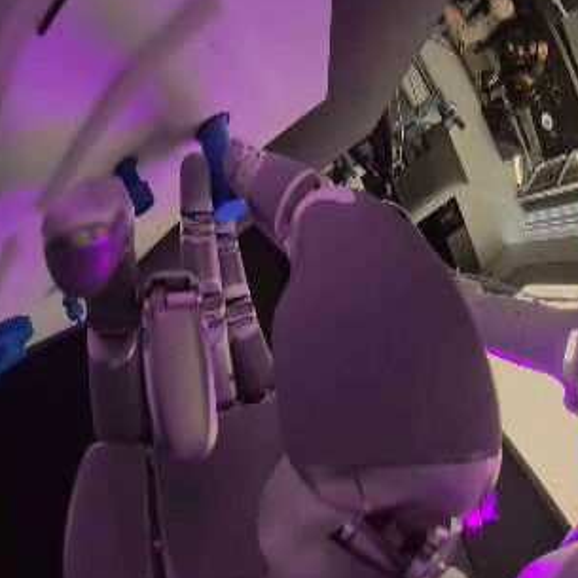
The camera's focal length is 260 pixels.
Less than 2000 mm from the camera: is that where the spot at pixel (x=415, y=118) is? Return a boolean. True
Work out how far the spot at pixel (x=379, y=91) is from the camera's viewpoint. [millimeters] Estimated at 293 mm.
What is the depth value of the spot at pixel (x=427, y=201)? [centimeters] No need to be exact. Approximately 136 cm.
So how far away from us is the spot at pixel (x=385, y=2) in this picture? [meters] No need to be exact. Close to 0.11 m.
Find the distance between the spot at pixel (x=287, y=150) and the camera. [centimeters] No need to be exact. The depth is 27 cm.
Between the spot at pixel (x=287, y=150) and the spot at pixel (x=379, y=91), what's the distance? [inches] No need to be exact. Straight line: 6 in.
